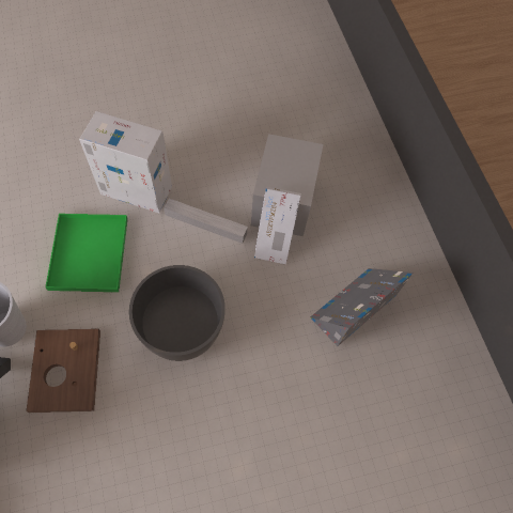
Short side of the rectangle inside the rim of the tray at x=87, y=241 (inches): 3.9 inches
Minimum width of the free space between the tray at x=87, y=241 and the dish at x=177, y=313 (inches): 1.6 inches
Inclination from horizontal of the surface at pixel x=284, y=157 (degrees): 0°
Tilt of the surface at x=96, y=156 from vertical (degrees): 0°
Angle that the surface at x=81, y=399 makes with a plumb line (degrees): 90°
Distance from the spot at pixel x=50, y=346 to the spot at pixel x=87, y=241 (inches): 6.6 inches
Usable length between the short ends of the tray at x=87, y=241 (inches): 4.6 inches
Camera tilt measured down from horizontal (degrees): 64°
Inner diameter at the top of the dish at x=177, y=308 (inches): 4.6 inches
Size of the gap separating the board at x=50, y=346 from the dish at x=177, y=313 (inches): 2.0 inches
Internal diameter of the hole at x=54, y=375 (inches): 1.2 inches
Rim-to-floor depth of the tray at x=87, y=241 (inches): 0.4 inches
